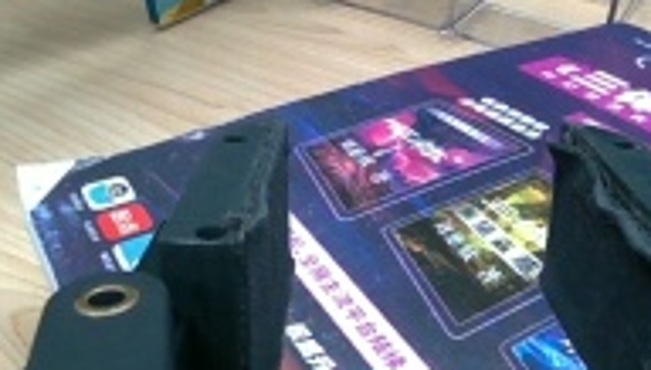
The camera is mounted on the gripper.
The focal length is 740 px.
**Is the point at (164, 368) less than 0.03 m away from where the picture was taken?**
no

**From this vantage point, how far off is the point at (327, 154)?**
0.227 m

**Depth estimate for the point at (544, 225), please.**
0.199 m

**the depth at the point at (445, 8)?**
0.407 m

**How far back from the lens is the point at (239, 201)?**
0.083 m

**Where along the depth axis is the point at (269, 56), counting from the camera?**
0.372 m

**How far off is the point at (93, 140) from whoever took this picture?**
0.311 m

